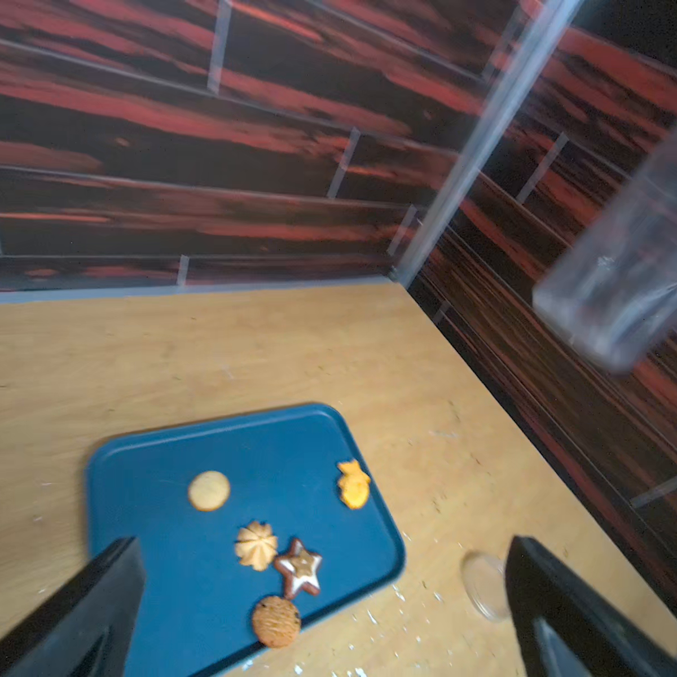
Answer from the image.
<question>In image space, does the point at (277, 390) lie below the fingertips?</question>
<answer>no</answer>
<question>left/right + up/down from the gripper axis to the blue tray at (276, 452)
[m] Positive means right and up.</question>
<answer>-0.05, -0.24</answer>
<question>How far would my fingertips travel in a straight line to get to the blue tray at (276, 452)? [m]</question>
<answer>0.38</answer>
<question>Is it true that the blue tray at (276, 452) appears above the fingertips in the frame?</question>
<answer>yes</answer>
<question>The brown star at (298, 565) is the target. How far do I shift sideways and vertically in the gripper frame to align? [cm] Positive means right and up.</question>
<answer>-2, -27</answer>
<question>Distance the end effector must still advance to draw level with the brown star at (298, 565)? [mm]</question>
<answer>182</answer>
